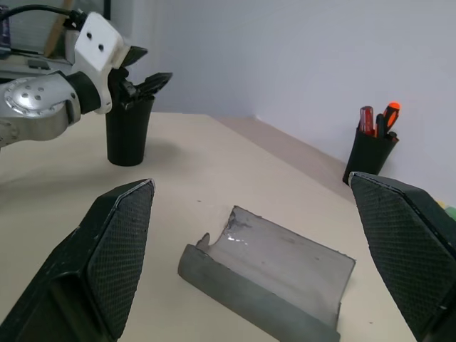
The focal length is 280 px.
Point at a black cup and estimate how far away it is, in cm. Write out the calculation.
Pixel: (125, 125)
Opposite edges: (106, 126), (146, 134)
Size in pixels = sqrt((146 - 106)^2 + (134 - 126)^2) = 41 px
True size: about 6.2 cm
Depth = focal length * true size / size in pixels = 280 * 6.2 / 41 = 42.3 cm
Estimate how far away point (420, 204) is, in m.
0.069
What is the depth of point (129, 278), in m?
0.076
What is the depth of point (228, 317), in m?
0.253
